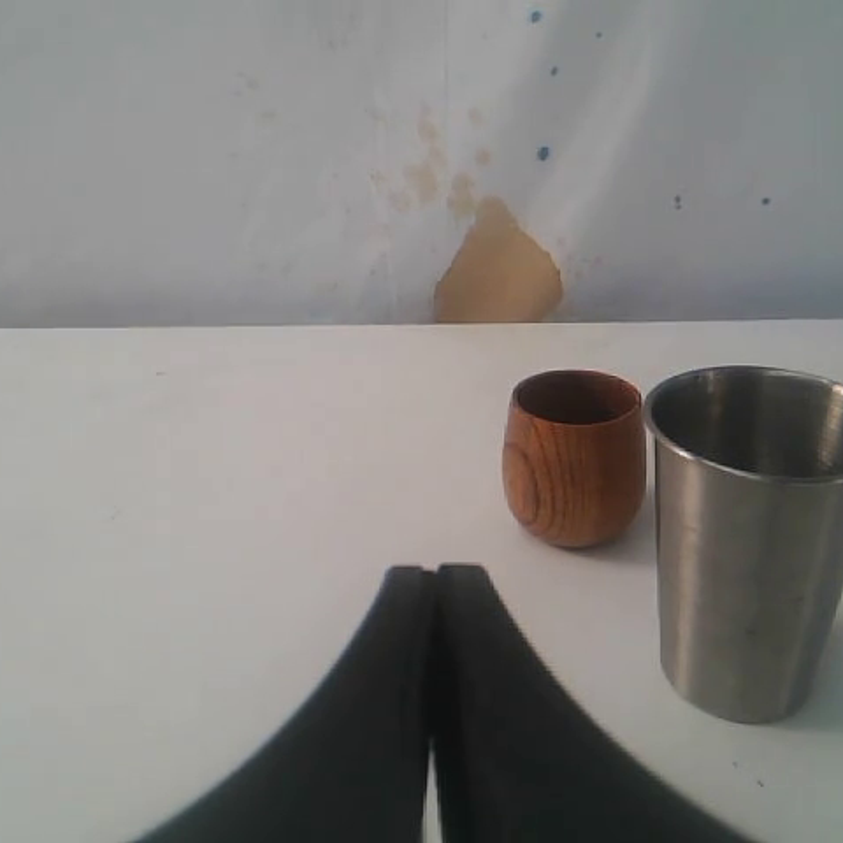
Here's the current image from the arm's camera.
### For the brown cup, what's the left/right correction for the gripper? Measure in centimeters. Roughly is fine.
7 to the right

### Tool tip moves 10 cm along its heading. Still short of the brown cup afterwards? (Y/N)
Y

